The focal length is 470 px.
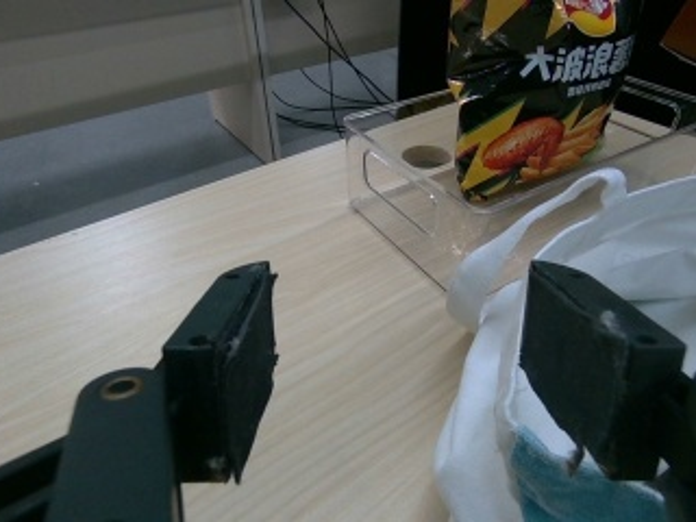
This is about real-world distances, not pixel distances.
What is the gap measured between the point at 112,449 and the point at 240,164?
71.41 inches

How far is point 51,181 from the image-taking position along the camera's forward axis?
1.72 m

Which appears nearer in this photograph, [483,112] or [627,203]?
[627,203]

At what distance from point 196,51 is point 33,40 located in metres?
0.41

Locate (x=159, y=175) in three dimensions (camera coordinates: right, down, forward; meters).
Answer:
(-0.686, -0.314, 1.741)

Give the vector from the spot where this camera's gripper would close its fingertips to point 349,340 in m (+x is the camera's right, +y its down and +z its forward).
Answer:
(-0.012, 0.042, 0.180)

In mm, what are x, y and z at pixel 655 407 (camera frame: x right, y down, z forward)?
(46, 22, 69)

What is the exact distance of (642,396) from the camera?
0.226ft

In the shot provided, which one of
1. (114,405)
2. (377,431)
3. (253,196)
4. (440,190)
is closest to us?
(114,405)

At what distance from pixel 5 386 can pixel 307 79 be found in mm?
2172

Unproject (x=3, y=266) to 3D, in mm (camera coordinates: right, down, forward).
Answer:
(-259, 4, 360)

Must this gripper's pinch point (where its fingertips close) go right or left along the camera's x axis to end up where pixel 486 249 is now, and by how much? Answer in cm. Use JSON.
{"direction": "right", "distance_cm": 5.3}

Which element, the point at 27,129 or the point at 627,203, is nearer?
the point at 627,203

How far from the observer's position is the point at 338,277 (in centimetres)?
33.8

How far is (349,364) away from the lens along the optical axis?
0.28 metres

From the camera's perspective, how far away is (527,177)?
1.210ft

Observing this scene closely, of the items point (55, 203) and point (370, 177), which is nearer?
point (370, 177)

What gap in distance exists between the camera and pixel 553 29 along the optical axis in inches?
12.00

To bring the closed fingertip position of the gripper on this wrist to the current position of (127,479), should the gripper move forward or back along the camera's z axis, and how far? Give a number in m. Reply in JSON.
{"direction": "back", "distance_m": 0.063}

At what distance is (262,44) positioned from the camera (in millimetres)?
1497

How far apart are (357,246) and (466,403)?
19.3 centimetres

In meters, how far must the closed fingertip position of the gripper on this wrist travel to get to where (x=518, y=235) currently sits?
0.12

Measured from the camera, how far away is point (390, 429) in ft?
0.81

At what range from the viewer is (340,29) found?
1598 millimetres

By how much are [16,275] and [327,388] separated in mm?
254

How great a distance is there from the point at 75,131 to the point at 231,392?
7.726 feet

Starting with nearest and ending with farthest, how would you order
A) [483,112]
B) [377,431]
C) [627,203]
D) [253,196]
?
[627,203]
[377,431]
[483,112]
[253,196]
